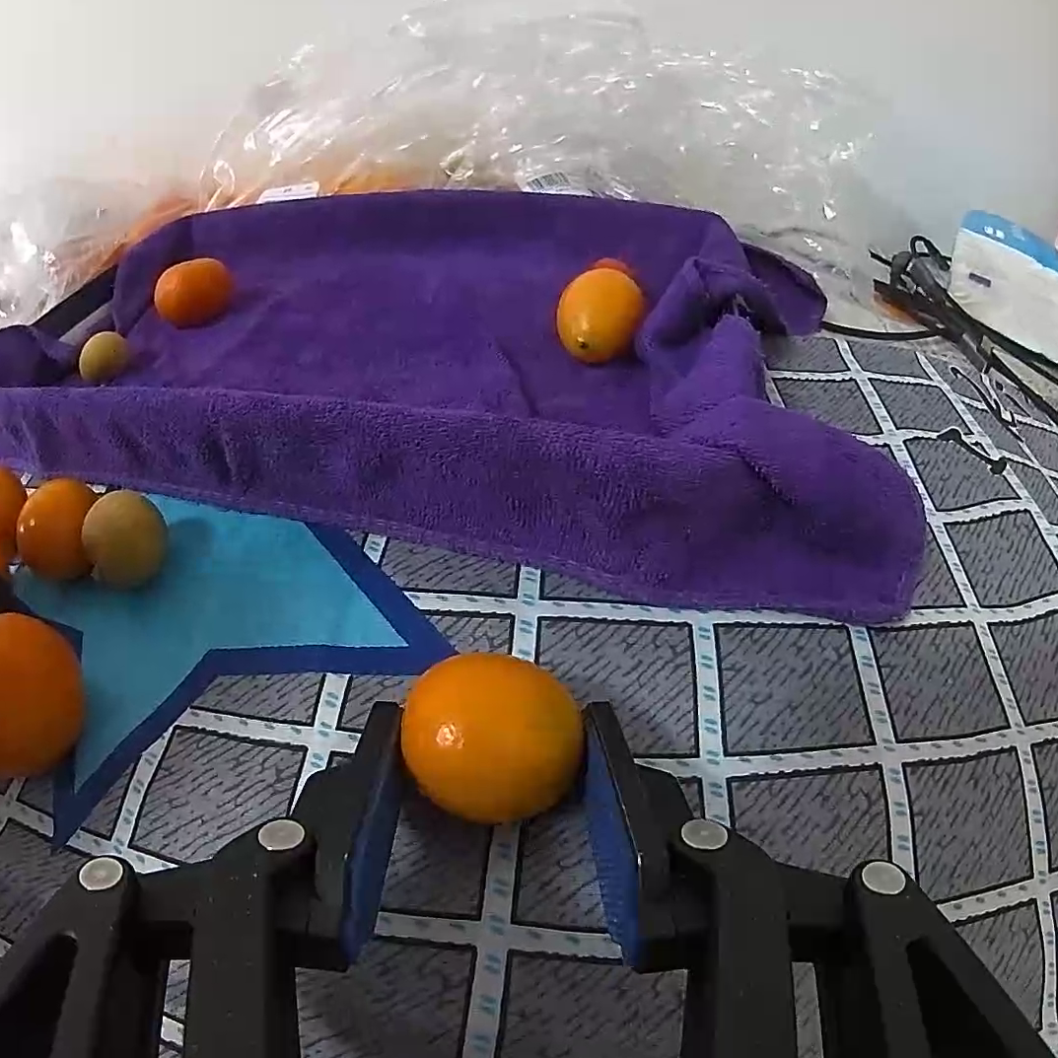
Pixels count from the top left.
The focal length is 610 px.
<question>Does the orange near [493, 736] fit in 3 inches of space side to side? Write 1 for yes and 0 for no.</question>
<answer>1</answer>
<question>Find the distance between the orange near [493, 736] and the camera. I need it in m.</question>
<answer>0.099 meters</answer>
